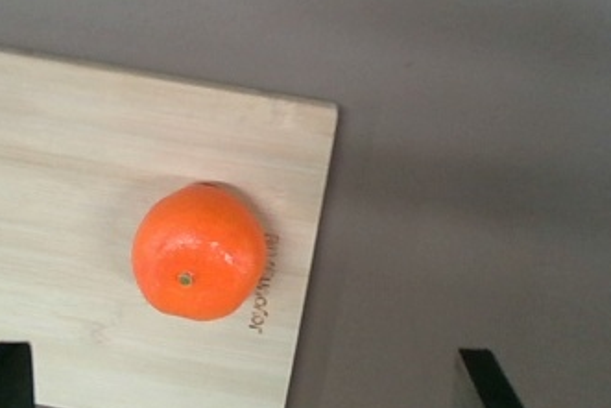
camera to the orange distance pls 38.4 cm
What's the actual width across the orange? 7.8 cm
